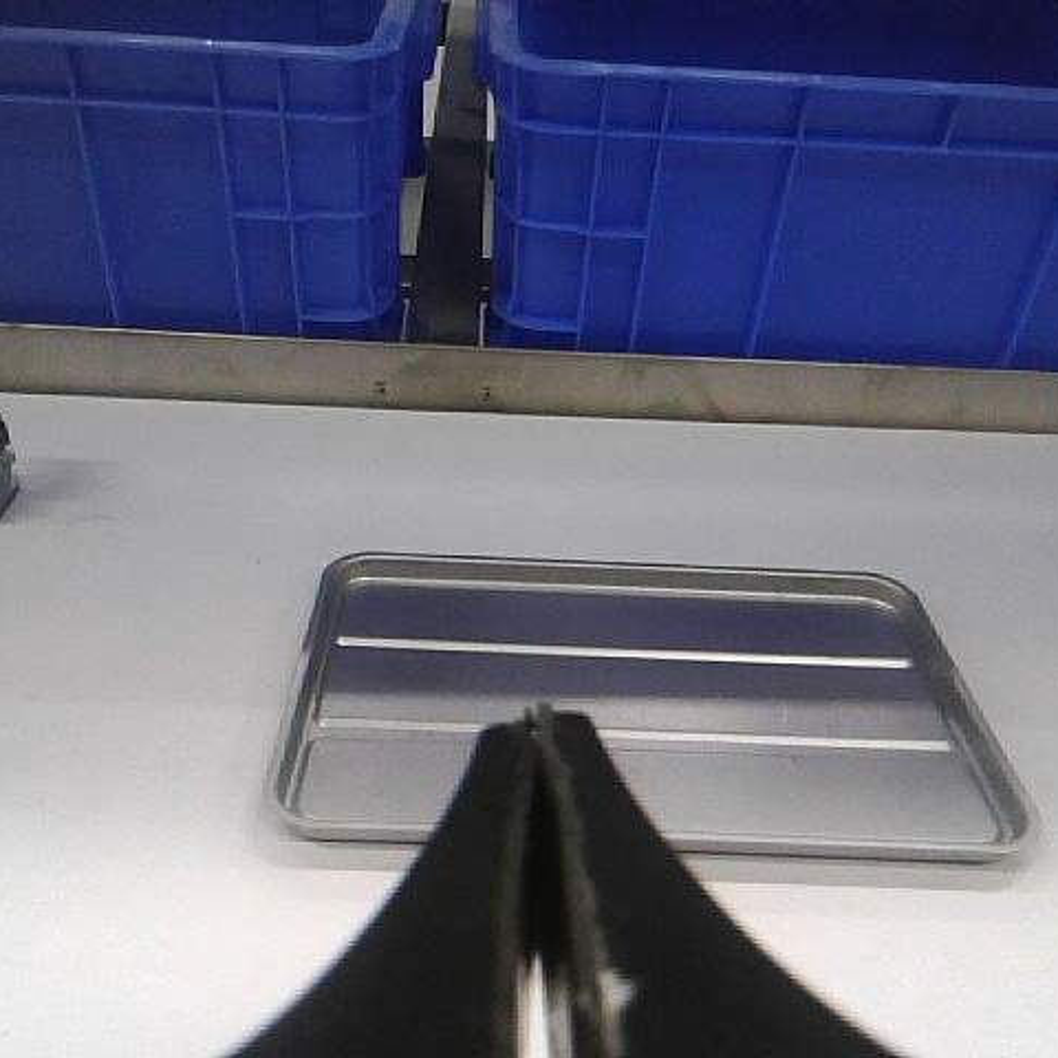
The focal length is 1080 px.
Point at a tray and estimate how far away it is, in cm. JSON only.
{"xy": [785, 715], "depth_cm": 38.0}
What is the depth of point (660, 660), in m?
0.401
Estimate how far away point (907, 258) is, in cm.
54.1
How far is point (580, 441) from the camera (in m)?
0.555
